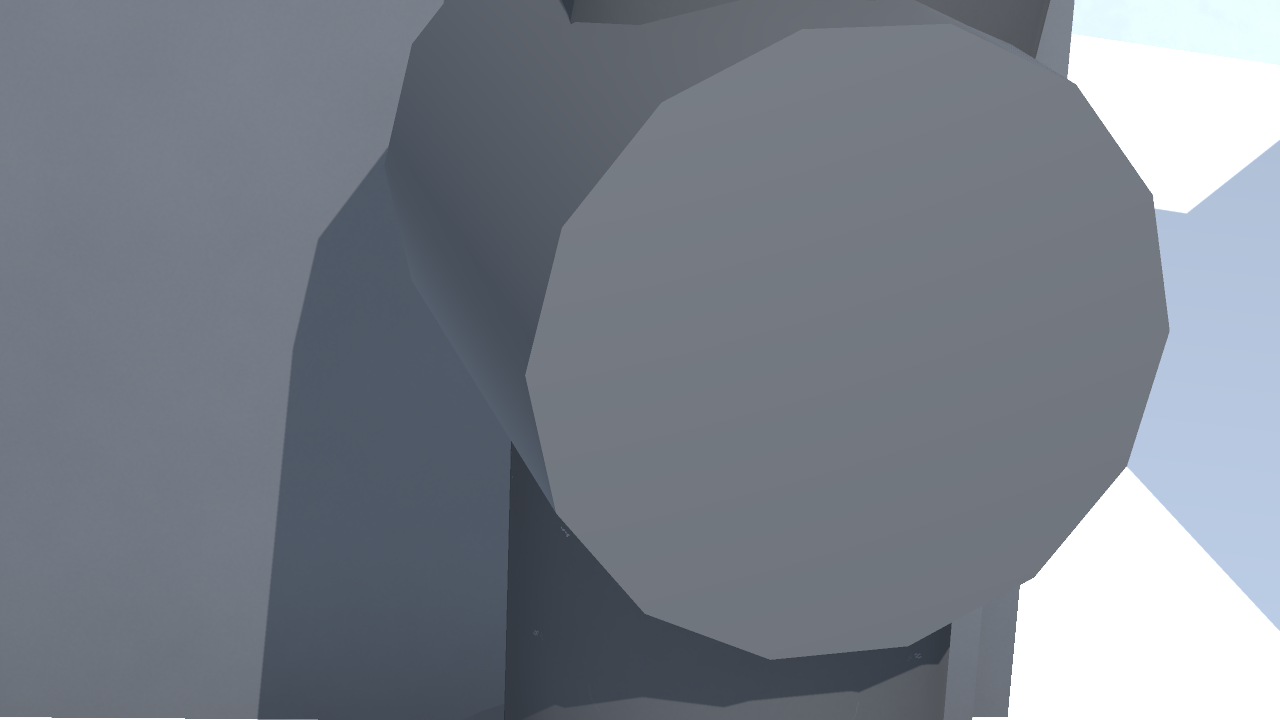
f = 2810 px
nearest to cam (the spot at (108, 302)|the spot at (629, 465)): the spot at (629, 465)
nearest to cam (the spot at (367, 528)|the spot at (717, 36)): the spot at (717, 36)
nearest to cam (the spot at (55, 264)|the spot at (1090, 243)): the spot at (1090, 243)
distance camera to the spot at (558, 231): 0.392 m
